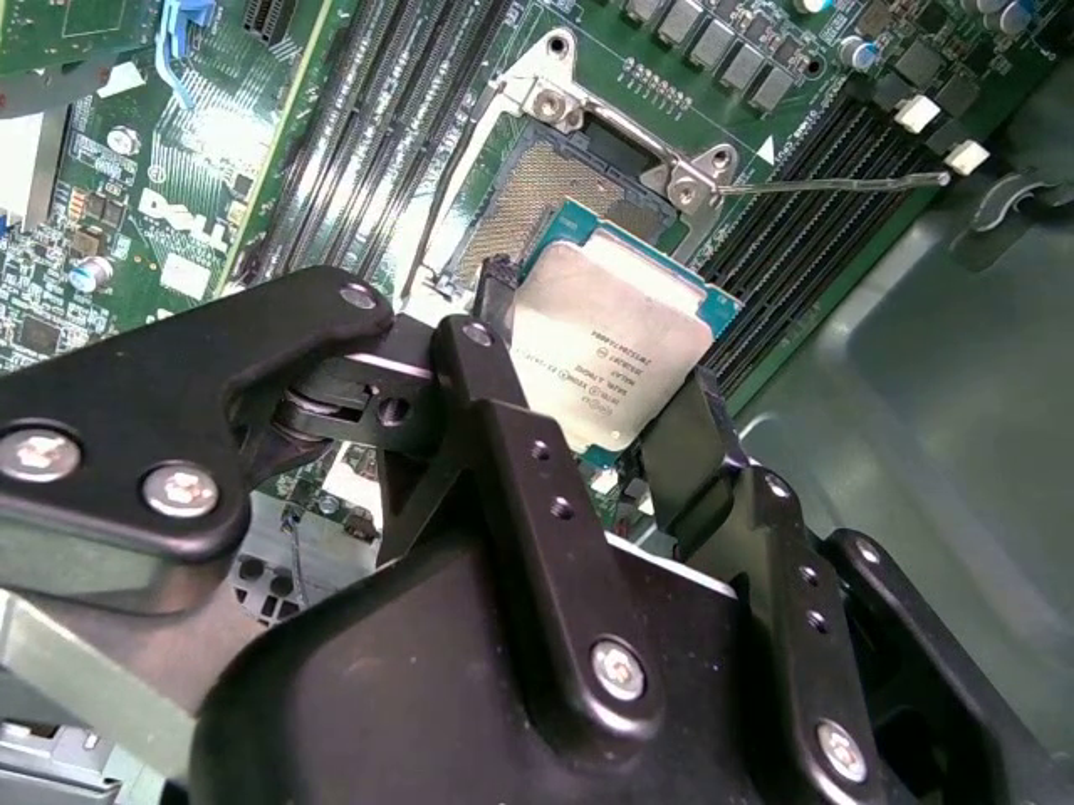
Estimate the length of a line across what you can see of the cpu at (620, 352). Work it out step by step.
Real span: about 4.2 cm
Opposite edges: (518, 288), (677, 388)
Span in the image = sqrt((677 - 518)^2 + (388 - 288)^2) = 188 px
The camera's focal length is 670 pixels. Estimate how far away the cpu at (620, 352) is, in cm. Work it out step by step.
Depth = focal length * real span / span in the image = 670 * 4.2 / 188 = 15.0 cm
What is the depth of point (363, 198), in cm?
19.4
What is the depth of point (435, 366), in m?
0.111
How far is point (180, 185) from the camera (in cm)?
19.3
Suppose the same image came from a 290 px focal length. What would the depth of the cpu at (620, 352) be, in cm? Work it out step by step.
Depth = focal length * real span / span in the image = 290 * 4.2 / 188 = 6.5 cm
